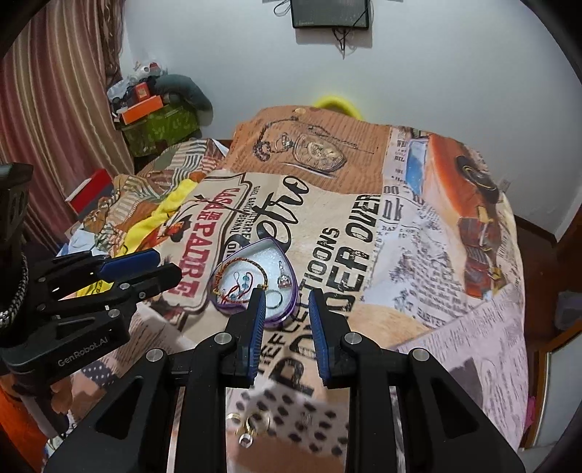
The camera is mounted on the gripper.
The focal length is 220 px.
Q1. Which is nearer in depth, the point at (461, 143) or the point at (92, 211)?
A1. That would be the point at (461, 143).

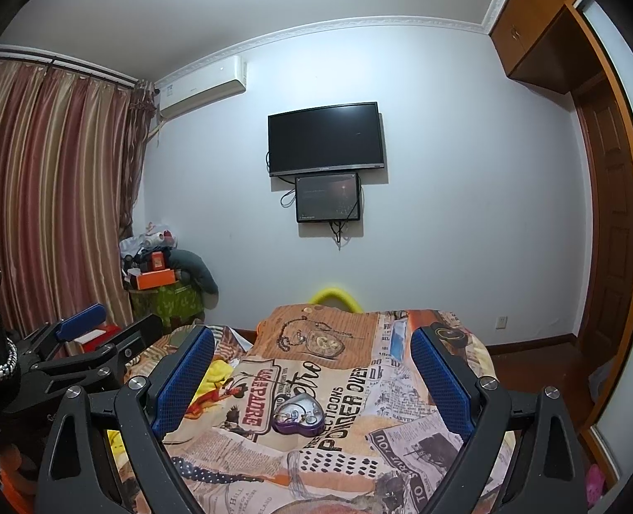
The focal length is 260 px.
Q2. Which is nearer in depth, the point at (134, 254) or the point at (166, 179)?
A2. That would be the point at (134, 254).

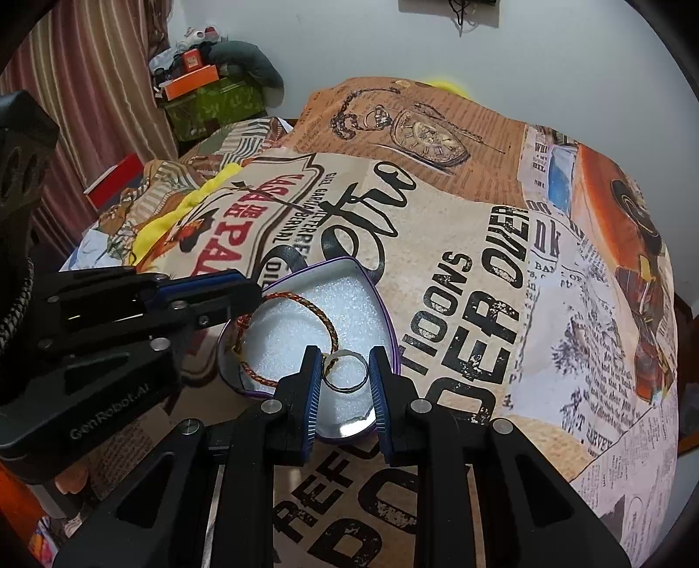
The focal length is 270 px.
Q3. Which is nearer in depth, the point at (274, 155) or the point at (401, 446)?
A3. That would be the point at (401, 446).

